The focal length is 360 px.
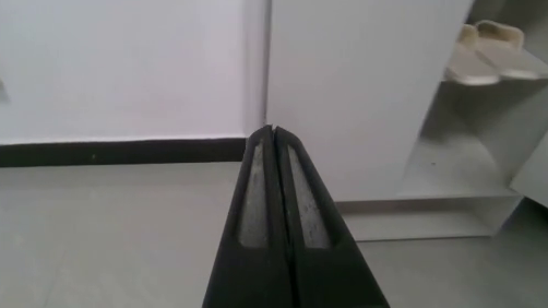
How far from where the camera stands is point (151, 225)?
31.51 inches

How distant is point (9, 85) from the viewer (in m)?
0.77

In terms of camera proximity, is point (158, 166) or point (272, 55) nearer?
point (272, 55)

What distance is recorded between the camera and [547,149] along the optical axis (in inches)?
26.82

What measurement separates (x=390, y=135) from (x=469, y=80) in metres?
0.15

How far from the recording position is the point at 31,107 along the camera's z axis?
80.7 centimetres

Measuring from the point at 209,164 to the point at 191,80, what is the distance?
23.7 cm

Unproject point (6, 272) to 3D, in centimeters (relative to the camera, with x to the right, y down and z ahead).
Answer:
(-56.2, 24.9, 68.7)

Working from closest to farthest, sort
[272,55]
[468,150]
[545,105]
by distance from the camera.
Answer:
[272,55], [545,105], [468,150]

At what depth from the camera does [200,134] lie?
921 millimetres

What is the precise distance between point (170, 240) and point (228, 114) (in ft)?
1.11

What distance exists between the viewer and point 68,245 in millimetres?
746

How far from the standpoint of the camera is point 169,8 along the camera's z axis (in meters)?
0.72

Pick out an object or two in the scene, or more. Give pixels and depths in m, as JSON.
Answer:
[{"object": "glossy floor", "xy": [60, 248], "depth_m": 0.738}]

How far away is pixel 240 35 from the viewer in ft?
2.53

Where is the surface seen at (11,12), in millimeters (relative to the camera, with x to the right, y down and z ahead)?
(-540, -292, 677)

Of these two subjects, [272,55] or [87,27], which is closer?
[272,55]

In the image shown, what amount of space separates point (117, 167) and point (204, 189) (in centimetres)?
24.8
